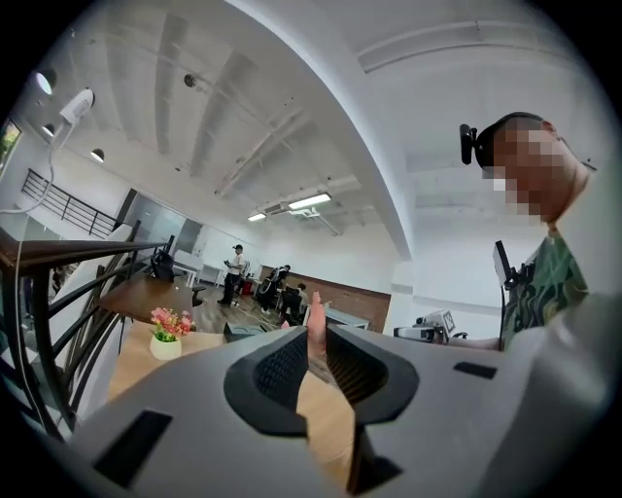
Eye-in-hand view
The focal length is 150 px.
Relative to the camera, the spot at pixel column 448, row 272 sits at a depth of 2.09 meters.
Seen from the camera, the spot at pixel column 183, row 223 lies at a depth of 5.34 meters.
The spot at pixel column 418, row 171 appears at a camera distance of 1.82 meters.
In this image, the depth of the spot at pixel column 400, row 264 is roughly 2.61 meters.
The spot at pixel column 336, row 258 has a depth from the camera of 3.93 meters.
